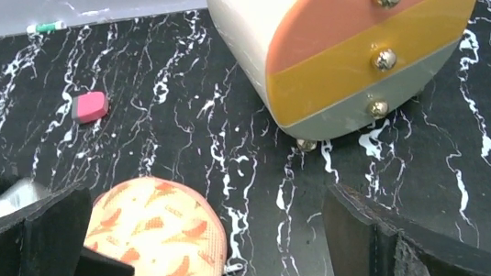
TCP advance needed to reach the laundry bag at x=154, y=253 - 10.1 cm
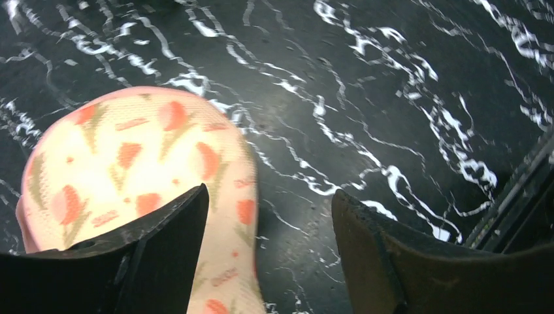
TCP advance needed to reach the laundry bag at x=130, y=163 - 5.2 cm
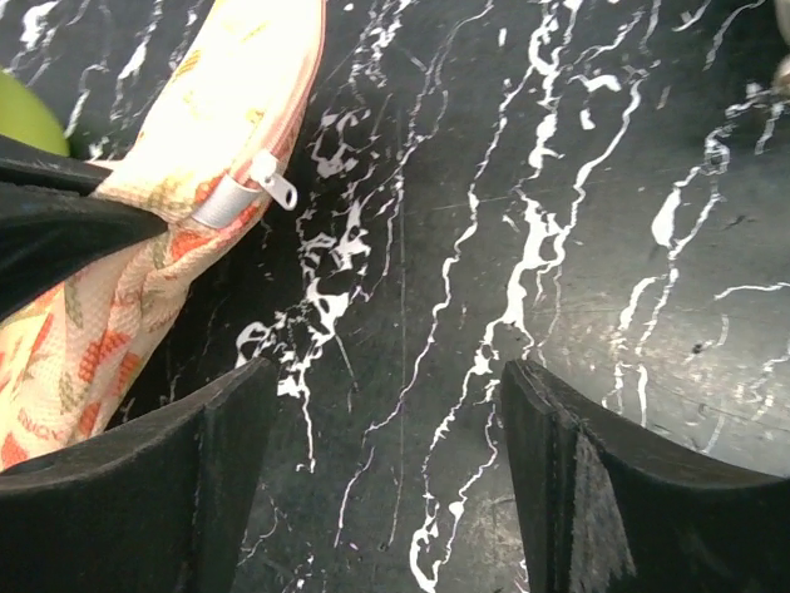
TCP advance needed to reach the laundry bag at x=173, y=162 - 6.2 cm
